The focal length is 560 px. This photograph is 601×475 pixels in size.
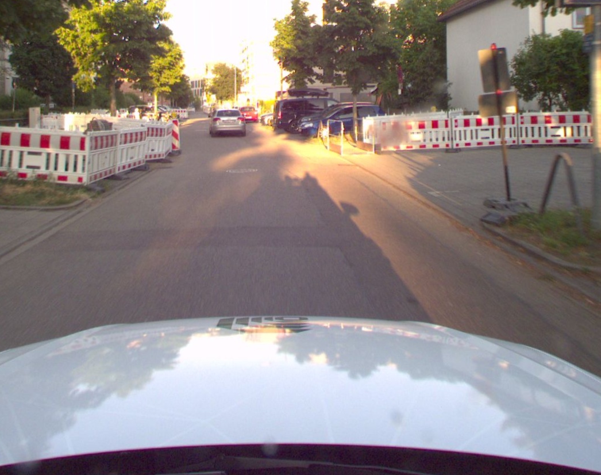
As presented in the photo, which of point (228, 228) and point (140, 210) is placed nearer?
point (228, 228)

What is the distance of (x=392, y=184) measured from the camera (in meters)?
11.5

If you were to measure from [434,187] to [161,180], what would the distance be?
5768mm

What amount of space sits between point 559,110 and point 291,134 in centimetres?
1398

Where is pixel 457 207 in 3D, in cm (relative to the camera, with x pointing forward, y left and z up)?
(872, -231, 47)

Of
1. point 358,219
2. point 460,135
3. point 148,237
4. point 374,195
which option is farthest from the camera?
point 460,135

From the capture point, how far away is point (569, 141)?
17.6 m

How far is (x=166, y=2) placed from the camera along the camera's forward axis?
21012 mm

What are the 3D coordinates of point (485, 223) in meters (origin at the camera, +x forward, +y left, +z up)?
(7.30, -2.27, 0.21)

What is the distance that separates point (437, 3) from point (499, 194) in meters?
27.1

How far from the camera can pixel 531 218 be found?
713cm

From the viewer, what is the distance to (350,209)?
8.56m

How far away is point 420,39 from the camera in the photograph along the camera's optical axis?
102 ft

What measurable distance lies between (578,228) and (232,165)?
10.0 m

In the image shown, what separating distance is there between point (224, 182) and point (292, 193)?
83.4 inches

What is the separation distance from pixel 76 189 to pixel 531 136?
50.3 feet

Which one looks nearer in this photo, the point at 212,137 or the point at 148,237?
the point at 148,237

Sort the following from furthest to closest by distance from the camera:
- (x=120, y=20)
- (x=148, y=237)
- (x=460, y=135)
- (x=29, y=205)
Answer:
(x=460, y=135) > (x=120, y=20) > (x=29, y=205) > (x=148, y=237)

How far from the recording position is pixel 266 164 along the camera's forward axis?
587 inches

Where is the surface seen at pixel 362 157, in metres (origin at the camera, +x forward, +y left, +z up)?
(16.72, -1.79, 2.35)

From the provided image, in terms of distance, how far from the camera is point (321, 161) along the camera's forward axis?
15859mm

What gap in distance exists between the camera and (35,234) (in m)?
7.03
